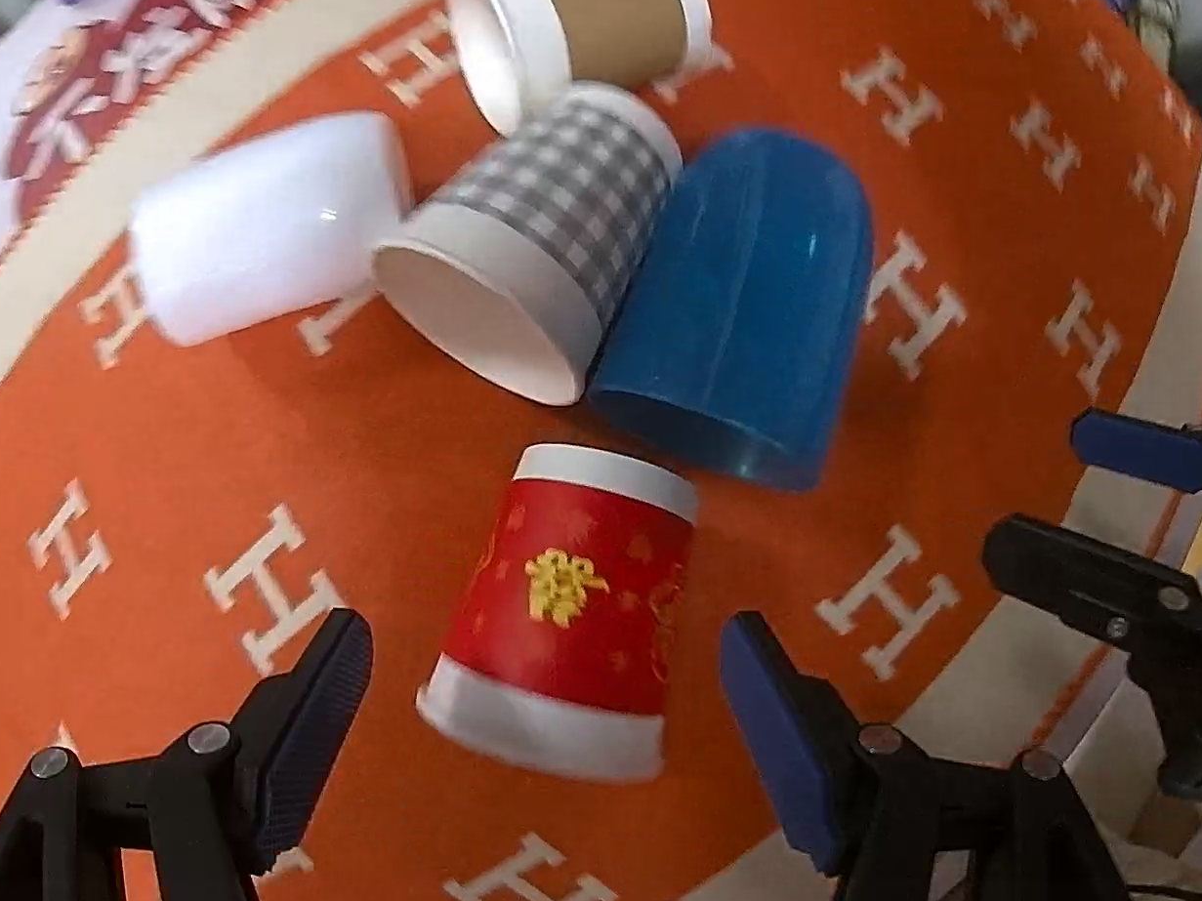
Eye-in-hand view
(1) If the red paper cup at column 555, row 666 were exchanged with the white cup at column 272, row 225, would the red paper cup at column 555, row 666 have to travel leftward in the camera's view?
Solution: Yes.
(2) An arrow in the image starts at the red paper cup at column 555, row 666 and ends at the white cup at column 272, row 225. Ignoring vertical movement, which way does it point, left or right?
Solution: Left.
